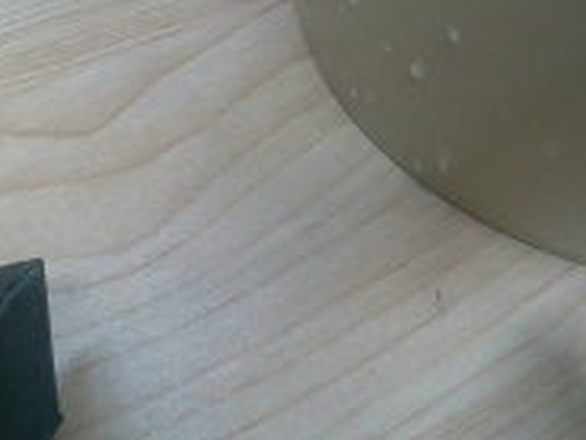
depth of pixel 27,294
81 mm
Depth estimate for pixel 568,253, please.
111 mm
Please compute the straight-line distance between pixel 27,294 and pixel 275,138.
57 mm
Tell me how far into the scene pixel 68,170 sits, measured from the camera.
120 mm
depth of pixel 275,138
124 mm
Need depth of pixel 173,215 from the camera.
116 mm
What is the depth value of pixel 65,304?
107 mm
